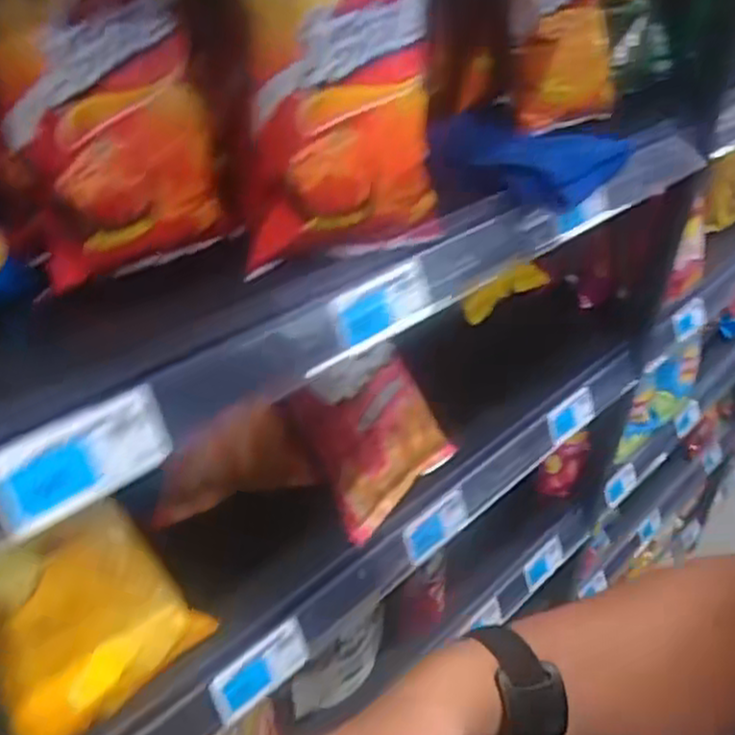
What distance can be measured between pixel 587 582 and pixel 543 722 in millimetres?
1004

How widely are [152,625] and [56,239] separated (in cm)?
26.9

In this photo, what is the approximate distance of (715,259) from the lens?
106.2 centimetres

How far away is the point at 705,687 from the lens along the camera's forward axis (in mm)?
391

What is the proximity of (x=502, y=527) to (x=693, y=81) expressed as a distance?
588mm

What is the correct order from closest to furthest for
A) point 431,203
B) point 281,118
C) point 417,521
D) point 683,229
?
1. point 281,118
2. point 431,203
3. point 417,521
4. point 683,229

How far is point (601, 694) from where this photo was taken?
1.228 feet

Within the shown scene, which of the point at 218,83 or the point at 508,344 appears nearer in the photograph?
the point at 218,83

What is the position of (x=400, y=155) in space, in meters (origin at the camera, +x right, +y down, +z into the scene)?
(0.019, -0.127, 0.445)

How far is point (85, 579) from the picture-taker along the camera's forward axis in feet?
1.618

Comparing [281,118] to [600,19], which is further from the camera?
[600,19]

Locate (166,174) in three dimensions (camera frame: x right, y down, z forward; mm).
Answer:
(-122, -117, 447)

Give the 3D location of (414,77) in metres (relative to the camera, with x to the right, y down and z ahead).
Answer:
(0.027, -0.168, 0.431)

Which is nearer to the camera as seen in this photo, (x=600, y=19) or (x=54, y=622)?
(x=54, y=622)

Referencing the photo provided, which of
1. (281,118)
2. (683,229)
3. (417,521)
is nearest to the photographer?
(281,118)

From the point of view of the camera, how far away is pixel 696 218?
907 millimetres

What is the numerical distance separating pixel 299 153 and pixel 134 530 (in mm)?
300

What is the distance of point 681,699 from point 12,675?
1.226ft

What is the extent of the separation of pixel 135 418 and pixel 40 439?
0.046m

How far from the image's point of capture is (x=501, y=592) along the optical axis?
951mm

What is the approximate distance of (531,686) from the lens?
1.139ft

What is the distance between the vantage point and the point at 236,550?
0.631 m

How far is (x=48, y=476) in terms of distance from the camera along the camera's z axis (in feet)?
1.117
